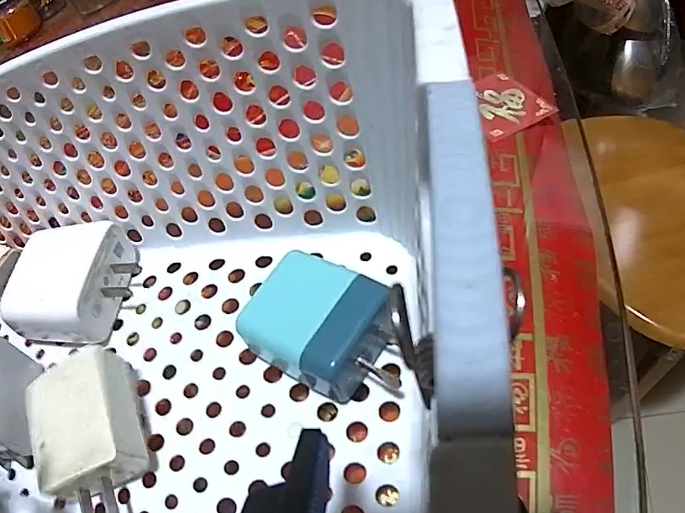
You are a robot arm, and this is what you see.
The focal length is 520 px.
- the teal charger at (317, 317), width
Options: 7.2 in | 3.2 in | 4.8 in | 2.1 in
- 2.1 in
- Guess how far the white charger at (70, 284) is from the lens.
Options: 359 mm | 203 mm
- 203 mm
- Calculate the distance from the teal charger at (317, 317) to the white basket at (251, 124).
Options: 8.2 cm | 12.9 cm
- 8.2 cm
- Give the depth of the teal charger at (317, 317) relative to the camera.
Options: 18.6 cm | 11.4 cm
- 18.6 cm
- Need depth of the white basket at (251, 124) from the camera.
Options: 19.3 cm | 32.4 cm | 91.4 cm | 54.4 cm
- 19.3 cm
